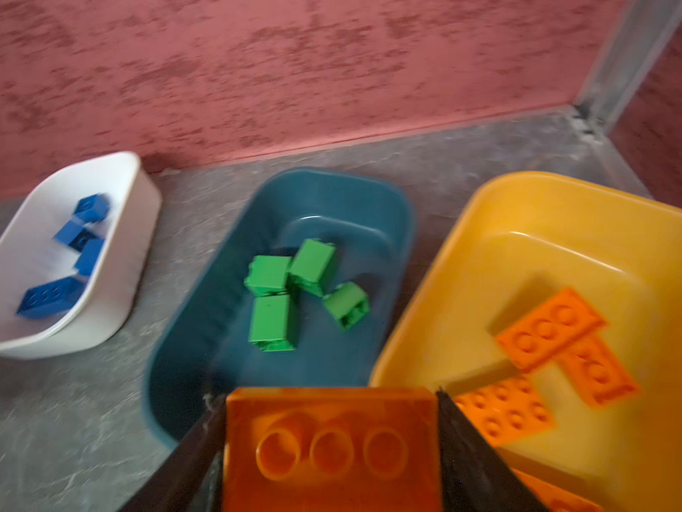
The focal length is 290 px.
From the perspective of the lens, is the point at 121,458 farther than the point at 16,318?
No

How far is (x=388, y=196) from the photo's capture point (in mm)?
268

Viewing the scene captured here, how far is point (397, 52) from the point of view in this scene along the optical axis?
337mm

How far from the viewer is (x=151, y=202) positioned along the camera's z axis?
1.231 feet

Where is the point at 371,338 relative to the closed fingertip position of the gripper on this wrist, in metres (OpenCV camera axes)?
(0.033, 0.020, 0.163)

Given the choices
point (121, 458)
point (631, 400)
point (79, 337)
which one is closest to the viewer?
point (631, 400)

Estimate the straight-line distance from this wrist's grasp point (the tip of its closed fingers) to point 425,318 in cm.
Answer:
15.1

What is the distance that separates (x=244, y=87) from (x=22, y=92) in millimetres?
304

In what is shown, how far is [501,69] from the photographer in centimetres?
35.9

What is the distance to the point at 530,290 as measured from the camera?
0.845 feet

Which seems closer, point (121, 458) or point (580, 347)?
point (580, 347)

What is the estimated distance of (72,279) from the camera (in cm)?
32.8

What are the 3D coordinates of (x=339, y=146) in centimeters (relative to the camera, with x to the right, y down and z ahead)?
(-0.4, -14.4, 40.2)

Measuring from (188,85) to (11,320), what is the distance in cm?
33.4

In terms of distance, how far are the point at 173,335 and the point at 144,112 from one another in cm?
32.8

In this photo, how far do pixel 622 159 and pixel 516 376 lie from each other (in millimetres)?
342

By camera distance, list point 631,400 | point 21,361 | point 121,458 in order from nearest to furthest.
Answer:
point 631,400
point 121,458
point 21,361

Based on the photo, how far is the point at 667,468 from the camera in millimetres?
175

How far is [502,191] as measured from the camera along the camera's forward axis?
24.9 cm

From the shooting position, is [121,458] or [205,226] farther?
[205,226]

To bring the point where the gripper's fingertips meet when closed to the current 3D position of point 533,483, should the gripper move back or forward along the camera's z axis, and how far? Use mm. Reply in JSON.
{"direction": "forward", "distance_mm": 94}

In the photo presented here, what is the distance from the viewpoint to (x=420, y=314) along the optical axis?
0.214 m

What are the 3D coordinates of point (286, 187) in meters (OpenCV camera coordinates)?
(-0.059, -0.069, 0.303)

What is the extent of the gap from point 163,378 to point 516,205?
325 millimetres

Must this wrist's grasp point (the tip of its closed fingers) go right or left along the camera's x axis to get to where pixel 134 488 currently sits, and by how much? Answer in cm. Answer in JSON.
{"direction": "left", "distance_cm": 16.6}

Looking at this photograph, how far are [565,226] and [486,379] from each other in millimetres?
142

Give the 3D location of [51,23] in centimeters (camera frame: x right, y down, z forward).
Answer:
(-32.3, -24.3, 29.7)
